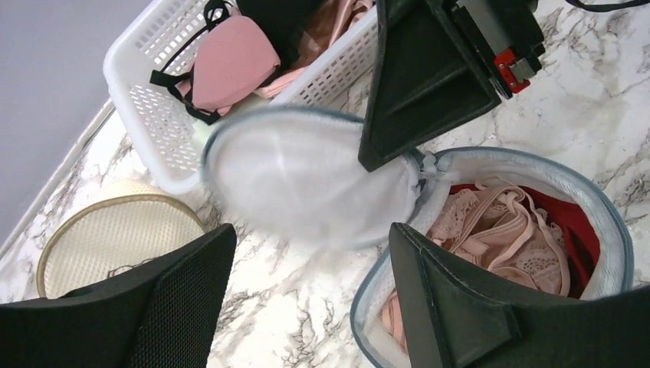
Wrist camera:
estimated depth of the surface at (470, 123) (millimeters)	341
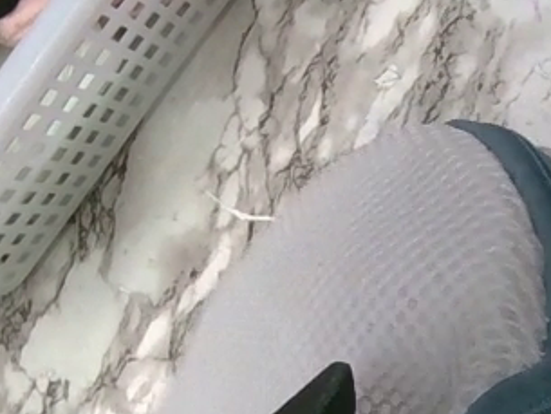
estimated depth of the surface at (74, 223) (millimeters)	381
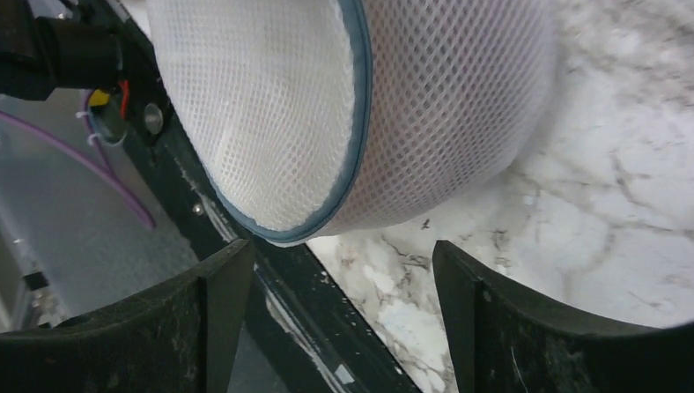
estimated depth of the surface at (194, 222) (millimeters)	385
